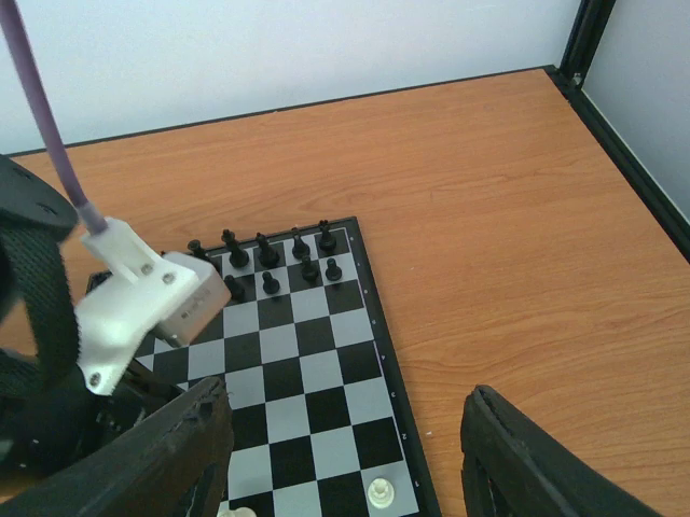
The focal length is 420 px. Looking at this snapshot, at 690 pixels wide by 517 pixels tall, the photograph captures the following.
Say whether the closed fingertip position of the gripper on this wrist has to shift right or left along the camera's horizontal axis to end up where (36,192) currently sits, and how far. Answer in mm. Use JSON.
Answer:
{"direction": "left", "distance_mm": 110}

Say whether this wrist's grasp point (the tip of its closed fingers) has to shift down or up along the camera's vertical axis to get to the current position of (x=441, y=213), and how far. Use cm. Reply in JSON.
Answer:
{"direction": "up", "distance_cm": 7.8}

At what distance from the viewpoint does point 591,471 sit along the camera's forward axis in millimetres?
58

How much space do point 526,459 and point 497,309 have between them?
0.33 meters

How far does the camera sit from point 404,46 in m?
0.57

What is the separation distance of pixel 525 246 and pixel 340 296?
0.19 metres

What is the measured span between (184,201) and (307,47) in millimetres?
261

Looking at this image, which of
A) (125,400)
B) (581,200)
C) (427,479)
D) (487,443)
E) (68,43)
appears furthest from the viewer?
(68,43)

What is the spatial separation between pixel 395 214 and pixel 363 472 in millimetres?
257

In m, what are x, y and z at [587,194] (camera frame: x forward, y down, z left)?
(0.444, -0.066, -0.257)

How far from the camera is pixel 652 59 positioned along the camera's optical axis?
0.48 metres

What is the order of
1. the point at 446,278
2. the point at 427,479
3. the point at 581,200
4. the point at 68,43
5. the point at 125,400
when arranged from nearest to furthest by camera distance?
the point at 125,400
the point at 427,479
the point at 446,278
the point at 581,200
the point at 68,43

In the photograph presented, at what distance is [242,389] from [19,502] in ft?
1.00

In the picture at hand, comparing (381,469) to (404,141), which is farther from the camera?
(404,141)

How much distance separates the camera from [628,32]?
0.52 metres

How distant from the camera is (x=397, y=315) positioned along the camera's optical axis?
384 mm

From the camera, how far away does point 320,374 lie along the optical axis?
342mm

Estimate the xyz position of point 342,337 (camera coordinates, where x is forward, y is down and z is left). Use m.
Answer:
(0.360, 0.069, 0.002)

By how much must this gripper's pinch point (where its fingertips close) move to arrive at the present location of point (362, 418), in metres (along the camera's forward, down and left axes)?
(0.222, 0.090, -0.012)

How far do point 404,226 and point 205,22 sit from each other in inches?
14.04

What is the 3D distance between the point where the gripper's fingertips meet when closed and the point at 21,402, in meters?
0.15

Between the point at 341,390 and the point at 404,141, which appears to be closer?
the point at 341,390

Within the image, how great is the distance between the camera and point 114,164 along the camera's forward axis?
0.56m

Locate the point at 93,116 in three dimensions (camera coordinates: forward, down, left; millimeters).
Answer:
(599, -201, 361)

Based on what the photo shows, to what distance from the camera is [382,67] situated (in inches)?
23.31

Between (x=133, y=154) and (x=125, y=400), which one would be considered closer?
(x=125, y=400)

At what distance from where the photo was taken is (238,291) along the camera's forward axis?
1.291 feet
